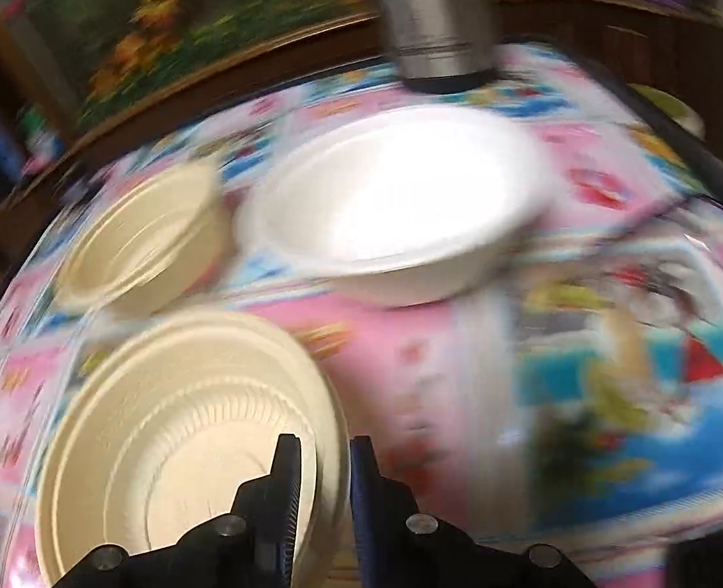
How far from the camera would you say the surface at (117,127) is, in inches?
The depth is 44.9 in.
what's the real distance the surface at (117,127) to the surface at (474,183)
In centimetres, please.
Around 137.9 cm.
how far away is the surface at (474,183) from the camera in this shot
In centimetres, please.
The camera is 22.7 cm from the surface at (474,183).
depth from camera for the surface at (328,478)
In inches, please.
About 4.2 in from the camera.
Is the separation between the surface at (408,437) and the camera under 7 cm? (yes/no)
No
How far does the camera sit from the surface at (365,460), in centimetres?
10.1 cm, roughly.
